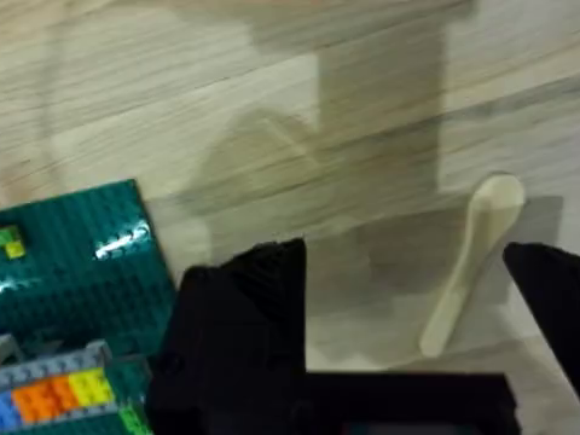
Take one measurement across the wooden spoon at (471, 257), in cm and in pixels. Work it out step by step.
Physical span ≈ 11.3 cm
Endpoints: (428, 356), (509, 174)
Span in pixels = √((509 - 428)² + (356 - 174)²) = 199 px
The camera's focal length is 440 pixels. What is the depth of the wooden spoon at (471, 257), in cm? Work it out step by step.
Distance = focal length × physical span / span in pixels = 440 × 11.3 / 199 = 25.0 cm
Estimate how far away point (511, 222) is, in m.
0.23
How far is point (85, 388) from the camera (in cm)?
18.7
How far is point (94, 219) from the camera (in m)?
0.23
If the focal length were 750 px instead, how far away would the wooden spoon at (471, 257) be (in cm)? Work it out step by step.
Distance = focal length × physical span / span in pixels = 750 × 11.3 / 199 = 42.6 cm
